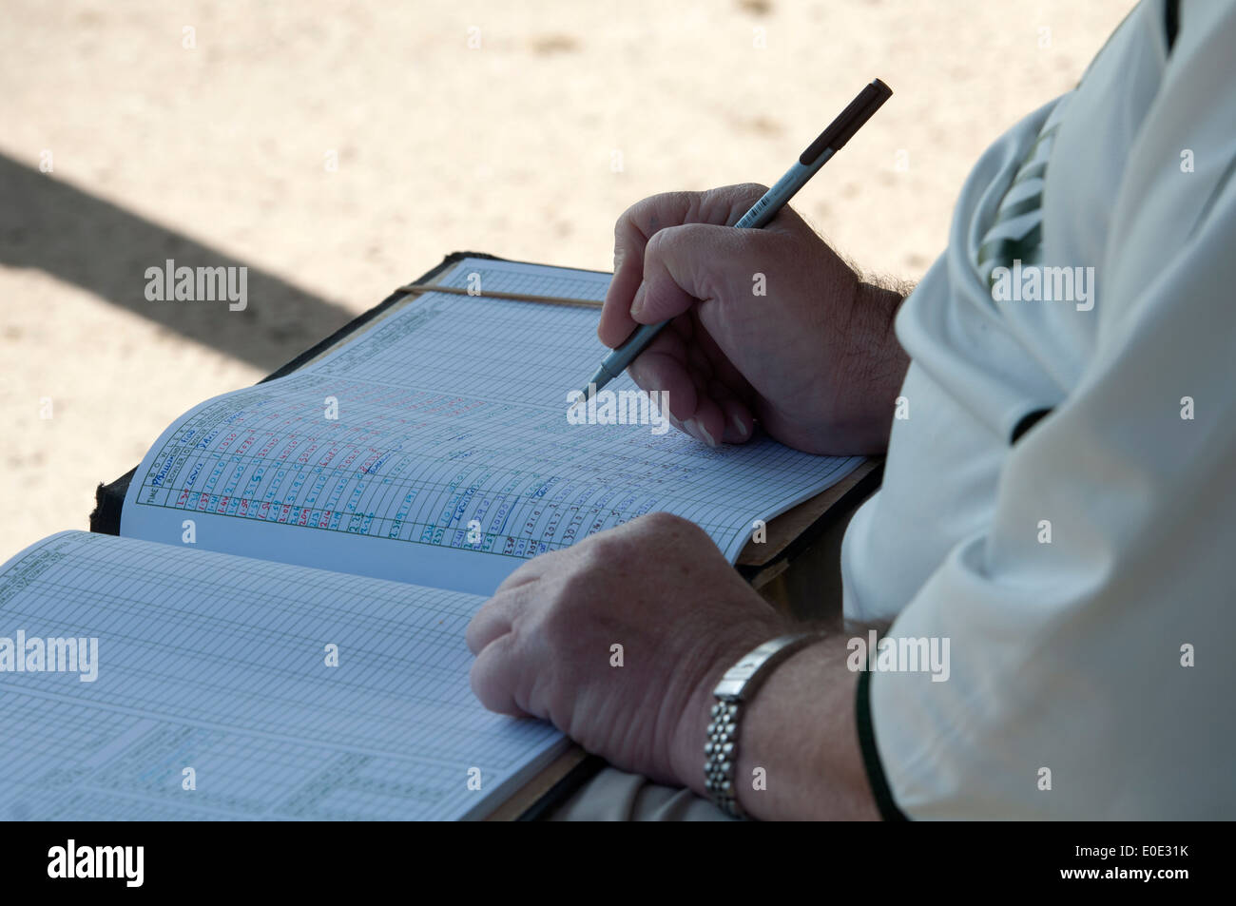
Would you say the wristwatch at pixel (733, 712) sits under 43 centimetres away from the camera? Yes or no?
no
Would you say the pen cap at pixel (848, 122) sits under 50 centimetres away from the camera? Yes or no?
no
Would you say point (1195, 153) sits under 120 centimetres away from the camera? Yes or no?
yes
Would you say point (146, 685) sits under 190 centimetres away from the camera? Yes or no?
yes
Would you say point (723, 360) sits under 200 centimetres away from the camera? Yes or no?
yes
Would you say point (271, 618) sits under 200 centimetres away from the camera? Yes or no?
yes
